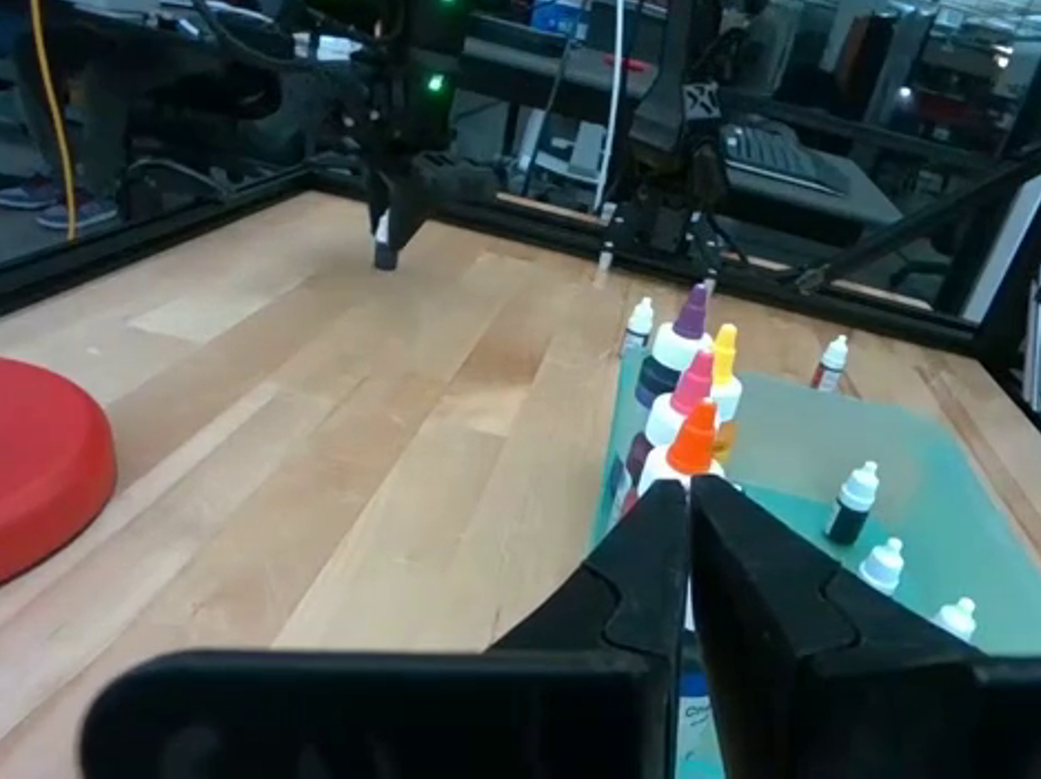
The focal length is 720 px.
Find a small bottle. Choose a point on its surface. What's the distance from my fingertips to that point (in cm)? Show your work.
Where the fingertips would meet: pixel (690, 513), depth ~ 11.0 cm
Small bottle: pixel (862, 487), depth ~ 38.4 cm
Forward = object depth - fingertip depth = 38.4 - 11.0 = 27.4 cm
Right of the fingertips ~ 11.8 cm
Down from the fingertips ~ 3.4 cm
Straight-line distance = sqrt(forward**2 + right**2 + down**2) = sqrt(27.4**2 + 11.8**2 + 3.4**2) = 30.0 cm
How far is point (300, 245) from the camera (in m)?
0.61
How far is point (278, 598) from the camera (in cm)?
27.9
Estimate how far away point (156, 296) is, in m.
0.47
